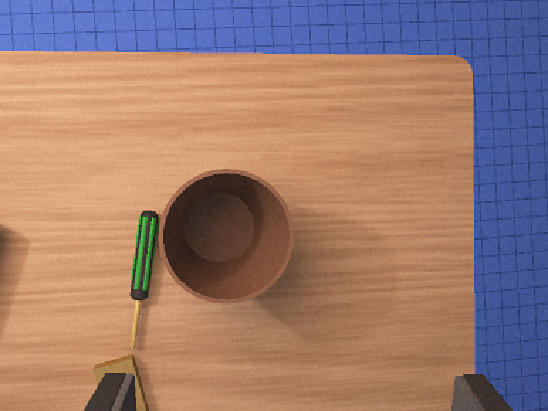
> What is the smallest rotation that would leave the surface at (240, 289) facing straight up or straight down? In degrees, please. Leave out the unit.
81
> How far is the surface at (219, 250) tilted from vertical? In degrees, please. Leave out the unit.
90
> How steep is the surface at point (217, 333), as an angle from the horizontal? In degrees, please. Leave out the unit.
0
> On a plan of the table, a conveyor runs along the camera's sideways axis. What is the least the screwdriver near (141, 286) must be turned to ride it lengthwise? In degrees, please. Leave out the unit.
82
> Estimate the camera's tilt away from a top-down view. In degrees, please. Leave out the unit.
9
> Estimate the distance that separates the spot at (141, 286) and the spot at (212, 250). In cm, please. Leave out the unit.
6
